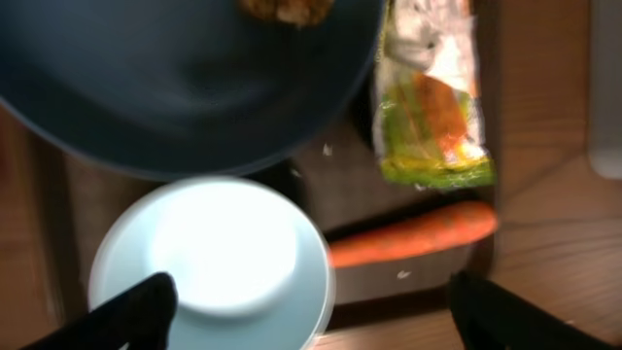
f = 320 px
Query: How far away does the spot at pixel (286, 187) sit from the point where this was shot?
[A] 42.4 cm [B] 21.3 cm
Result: [B]
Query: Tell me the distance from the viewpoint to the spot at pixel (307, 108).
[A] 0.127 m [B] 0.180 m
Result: [B]
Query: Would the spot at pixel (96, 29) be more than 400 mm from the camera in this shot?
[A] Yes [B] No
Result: [B]
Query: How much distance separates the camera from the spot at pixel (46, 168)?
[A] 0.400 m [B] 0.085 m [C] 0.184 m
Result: [C]
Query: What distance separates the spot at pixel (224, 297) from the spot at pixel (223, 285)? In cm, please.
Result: 0.9 cm.
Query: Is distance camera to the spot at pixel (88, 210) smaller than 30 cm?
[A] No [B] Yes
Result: [B]
